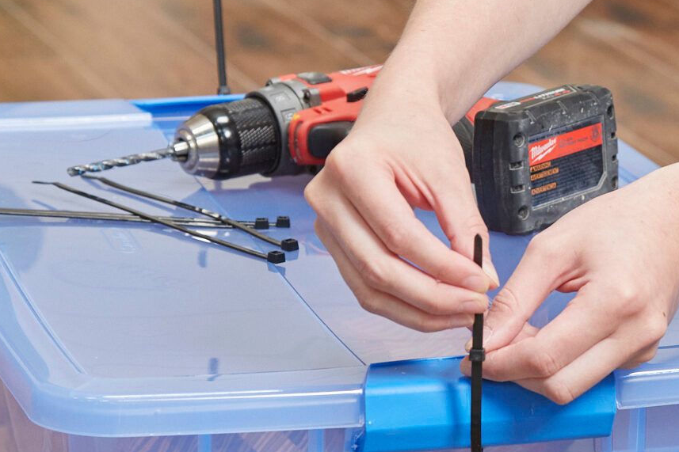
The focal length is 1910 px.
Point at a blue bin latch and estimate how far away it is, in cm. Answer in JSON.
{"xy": [447, 409], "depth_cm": 79.6}
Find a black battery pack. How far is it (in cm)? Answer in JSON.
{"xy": [543, 157], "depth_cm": 94.7}
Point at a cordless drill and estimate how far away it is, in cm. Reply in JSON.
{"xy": [323, 113], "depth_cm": 102.1}
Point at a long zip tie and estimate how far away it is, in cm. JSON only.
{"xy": [72, 214], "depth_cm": 94.3}
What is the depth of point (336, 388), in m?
0.799
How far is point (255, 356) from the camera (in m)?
0.828
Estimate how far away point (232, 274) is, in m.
0.902
